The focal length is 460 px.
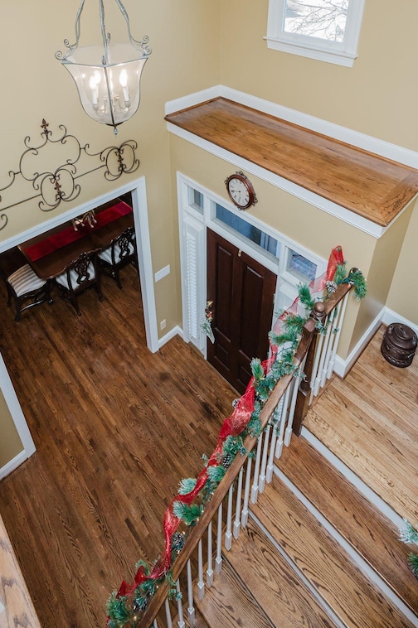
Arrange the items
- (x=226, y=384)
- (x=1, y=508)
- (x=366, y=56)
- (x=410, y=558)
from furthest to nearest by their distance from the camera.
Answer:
1. (x=226, y=384)
2. (x=1, y=508)
3. (x=366, y=56)
4. (x=410, y=558)

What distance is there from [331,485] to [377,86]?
9.59 ft

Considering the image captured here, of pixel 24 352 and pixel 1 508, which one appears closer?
pixel 1 508

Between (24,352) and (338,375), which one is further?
(24,352)

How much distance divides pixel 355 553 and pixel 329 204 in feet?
7.61

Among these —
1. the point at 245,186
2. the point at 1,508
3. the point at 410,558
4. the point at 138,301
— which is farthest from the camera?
the point at 138,301

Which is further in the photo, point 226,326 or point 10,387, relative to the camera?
point 226,326

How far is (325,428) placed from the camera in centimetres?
341

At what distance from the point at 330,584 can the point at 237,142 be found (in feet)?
11.0

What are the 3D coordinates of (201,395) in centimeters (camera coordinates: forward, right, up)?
(567, -10, -100)

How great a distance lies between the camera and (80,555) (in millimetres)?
4367

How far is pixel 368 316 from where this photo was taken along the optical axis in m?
3.85

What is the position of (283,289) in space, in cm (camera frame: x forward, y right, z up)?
(422, 69, 23)

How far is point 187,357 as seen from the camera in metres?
6.08

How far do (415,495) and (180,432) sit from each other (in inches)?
111

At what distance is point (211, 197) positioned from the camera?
14.7 ft

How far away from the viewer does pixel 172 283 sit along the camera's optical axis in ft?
19.0

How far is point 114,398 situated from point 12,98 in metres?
3.51

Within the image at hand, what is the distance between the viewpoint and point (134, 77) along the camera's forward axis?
2.60 metres

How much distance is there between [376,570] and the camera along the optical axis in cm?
278

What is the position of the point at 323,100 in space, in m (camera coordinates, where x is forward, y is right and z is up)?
(3.80, 0.96, 1.81)

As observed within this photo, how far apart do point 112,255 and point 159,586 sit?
518 centimetres

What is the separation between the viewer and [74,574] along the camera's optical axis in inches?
167
